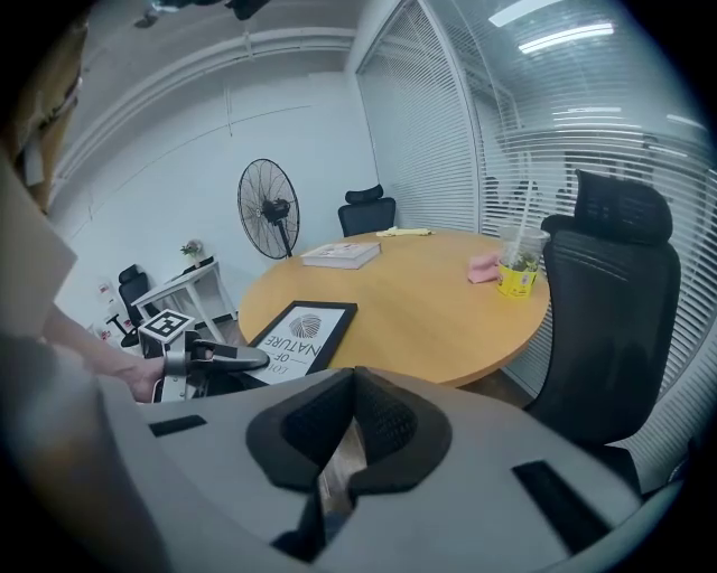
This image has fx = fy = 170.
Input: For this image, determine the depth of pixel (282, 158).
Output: 136.7 centimetres
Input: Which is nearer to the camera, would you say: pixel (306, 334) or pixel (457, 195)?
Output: pixel (306, 334)
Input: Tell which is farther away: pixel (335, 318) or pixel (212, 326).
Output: pixel (212, 326)
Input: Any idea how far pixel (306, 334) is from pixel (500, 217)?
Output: 92.4 centimetres
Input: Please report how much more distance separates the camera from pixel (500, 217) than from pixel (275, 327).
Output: 33.6 centimetres
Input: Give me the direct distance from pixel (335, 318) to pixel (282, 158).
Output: 183.0 centimetres
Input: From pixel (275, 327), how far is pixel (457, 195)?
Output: 102.8 centimetres
